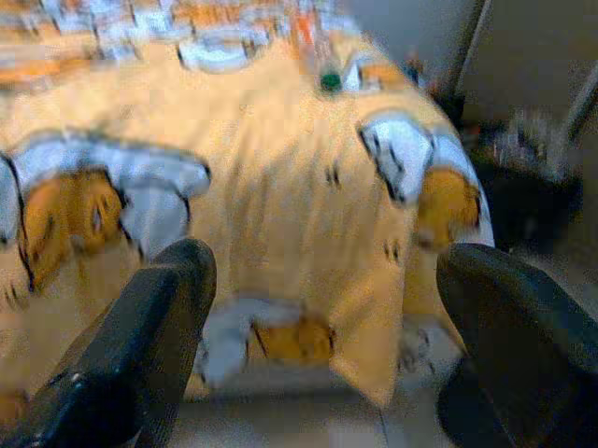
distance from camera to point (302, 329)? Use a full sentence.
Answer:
Point (302, 329) is at a depth of 22 inches.
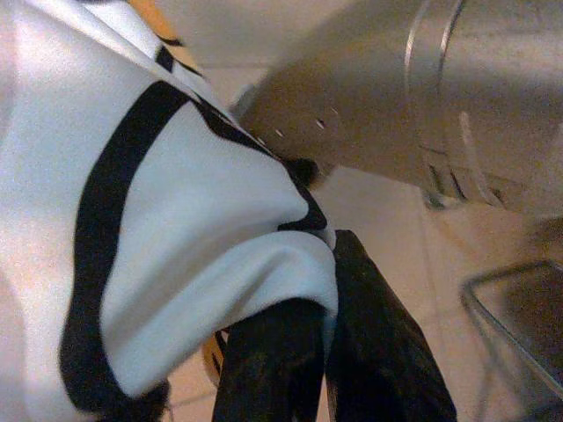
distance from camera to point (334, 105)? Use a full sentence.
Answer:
Point (334, 105) is at a depth of 7 inches.
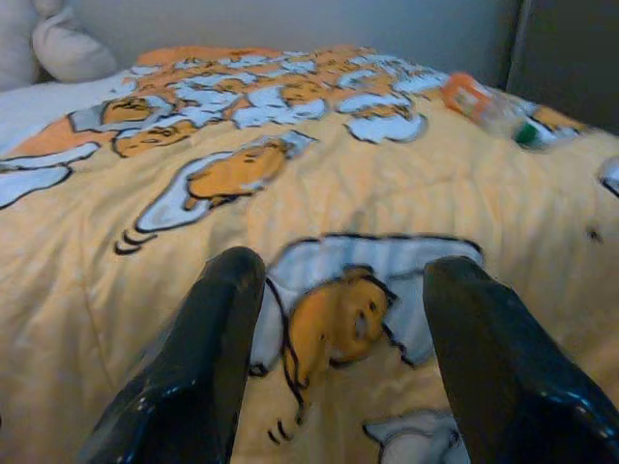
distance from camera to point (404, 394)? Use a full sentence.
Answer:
Point (404, 394) is at a depth of 18 inches.
